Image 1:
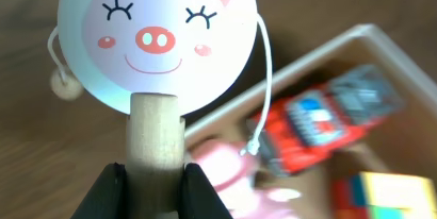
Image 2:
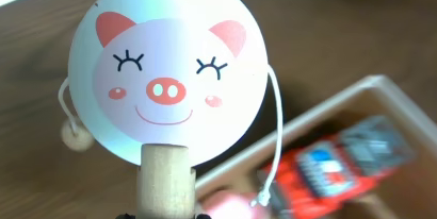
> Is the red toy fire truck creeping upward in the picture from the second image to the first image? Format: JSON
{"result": "yes"}
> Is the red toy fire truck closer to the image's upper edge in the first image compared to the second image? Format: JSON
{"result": "yes"}
